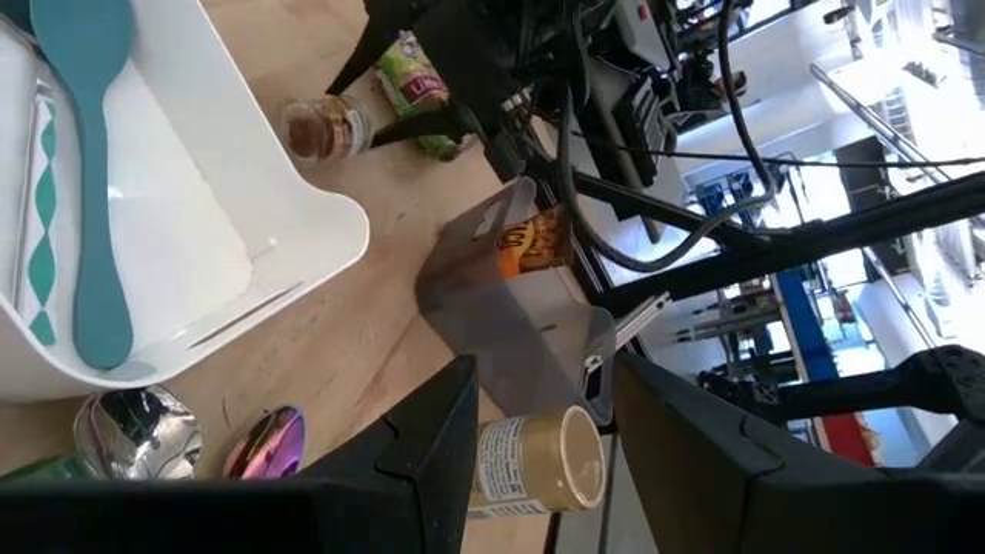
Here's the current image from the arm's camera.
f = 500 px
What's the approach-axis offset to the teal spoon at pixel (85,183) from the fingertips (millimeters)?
The teal spoon at pixel (85,183): 108 millimeters.
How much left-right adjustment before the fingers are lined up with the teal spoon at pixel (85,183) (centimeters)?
Close to 18.0 centimeters left.
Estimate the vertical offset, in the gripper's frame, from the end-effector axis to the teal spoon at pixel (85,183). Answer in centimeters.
Move the gripper 2.4 centimeters up.
